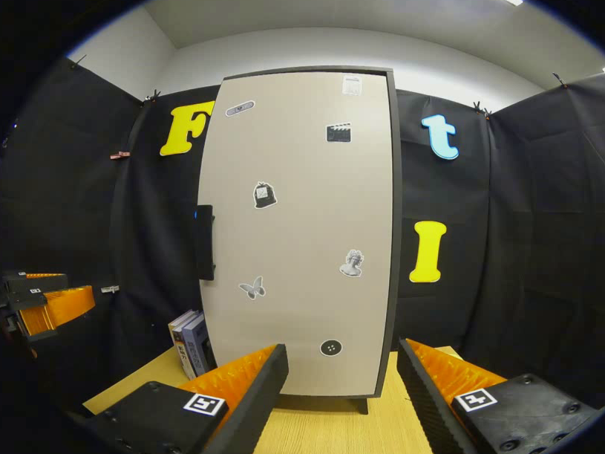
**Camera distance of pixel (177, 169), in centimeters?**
Approximately 84.3 cm

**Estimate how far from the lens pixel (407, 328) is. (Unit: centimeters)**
Approximately 85.0 cm

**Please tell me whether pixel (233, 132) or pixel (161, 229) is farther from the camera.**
Pixel (161, 229)

